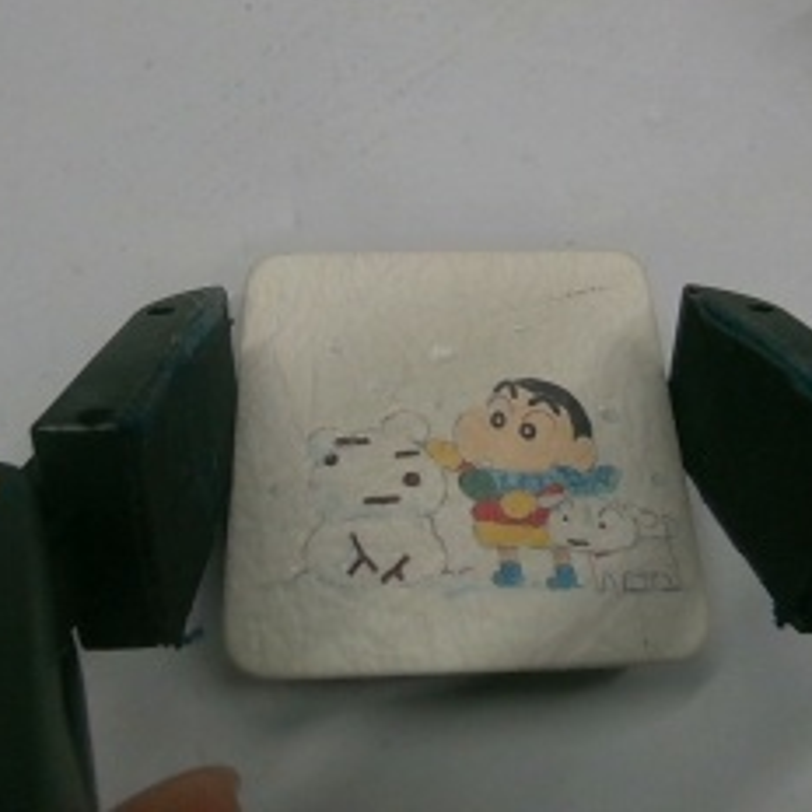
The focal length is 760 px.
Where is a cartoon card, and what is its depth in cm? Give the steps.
Position in the image: (463, 537)
Edges: (235, 468), (676, 459)
Span in pixels = √((676 − 235)² + (468 − 459)²) = 441 px
Real span ≈ 5.3 cm
Depth = focal length × real span / span in pixels = 760 × 5.3 / 441 = 9.1 cm
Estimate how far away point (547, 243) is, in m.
0.13
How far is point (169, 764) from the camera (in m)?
0.09
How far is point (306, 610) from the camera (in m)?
0.08
